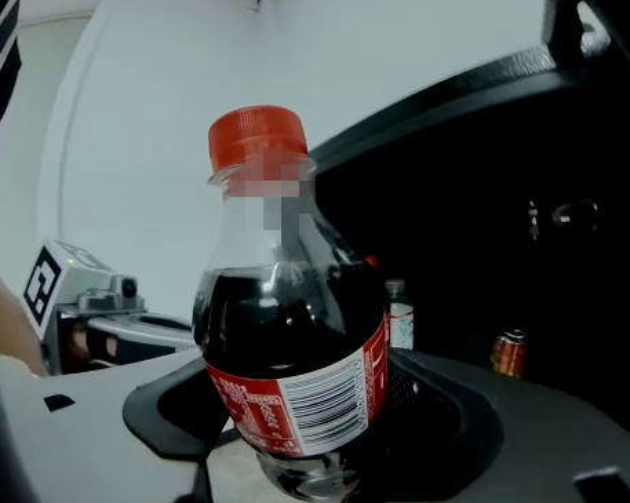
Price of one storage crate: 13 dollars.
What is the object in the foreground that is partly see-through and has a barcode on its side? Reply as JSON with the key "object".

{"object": "bottle"}

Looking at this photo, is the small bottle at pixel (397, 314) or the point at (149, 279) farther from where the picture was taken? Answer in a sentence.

The point at (149, 279) is the farther one.

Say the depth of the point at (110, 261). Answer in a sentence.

It's 0.562 m away.

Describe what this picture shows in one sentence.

A wrist or gripper camera gives a close view of a clear bottle of dark liquid with a red cap and red label, with a light-coloured wall and a black area behind it.

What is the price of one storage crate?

13 dollars

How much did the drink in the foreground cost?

Can't tell from the photo.

